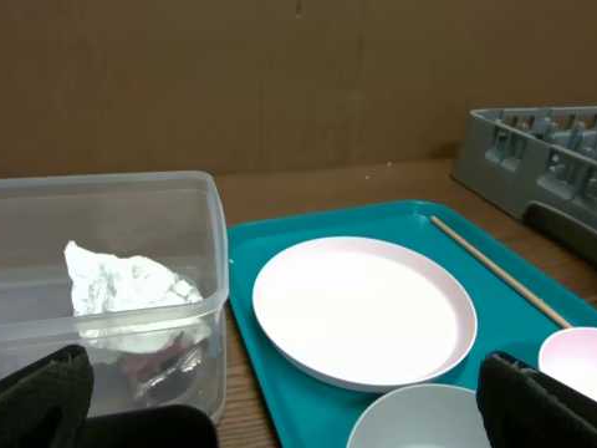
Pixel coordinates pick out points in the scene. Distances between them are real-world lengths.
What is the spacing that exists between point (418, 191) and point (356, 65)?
0.676 feet

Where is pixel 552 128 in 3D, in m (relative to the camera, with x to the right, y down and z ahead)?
(0.401, -0.150, 0.644)

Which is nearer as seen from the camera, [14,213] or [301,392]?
[301,392]

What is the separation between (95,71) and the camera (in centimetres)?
50.1

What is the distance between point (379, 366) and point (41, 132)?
504 mm

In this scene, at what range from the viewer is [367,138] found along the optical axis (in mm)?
660

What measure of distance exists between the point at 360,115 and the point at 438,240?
0.259 m

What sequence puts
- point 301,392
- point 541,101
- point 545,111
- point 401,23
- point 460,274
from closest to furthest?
point 301,392 → point 460,274 → point 401,23 → point 545,111 → point 541,101

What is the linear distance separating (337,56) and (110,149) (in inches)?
13.67

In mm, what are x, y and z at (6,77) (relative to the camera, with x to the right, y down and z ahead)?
(-354, -177, 476)

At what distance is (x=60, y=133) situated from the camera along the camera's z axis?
1.716 feet

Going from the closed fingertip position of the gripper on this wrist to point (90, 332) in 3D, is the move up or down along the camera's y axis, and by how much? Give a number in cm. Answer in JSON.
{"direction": "down", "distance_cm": 1.9}

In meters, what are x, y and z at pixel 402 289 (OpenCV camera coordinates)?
(0.098, 0.062, 0.385)

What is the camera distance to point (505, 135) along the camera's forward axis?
55.4cm

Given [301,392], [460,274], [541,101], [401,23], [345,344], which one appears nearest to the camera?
[301,392]

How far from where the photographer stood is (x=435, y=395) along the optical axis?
23.8cm

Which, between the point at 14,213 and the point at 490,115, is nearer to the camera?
the point at 14,213

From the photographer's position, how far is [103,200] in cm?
34.2

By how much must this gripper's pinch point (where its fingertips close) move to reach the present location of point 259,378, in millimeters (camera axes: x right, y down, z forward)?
(-24, 73, 182)

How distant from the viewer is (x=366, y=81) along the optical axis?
24.12 inches

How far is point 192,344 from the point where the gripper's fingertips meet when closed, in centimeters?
14.0

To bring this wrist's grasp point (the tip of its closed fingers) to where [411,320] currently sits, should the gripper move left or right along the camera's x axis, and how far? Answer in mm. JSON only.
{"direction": "right", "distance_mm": 101}

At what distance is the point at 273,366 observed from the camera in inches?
11.94

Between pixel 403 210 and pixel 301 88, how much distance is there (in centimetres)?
23.2

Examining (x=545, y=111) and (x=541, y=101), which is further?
(x=541, y=101)

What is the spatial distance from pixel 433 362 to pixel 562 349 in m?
0.087

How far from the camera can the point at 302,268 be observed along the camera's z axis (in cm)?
39.7
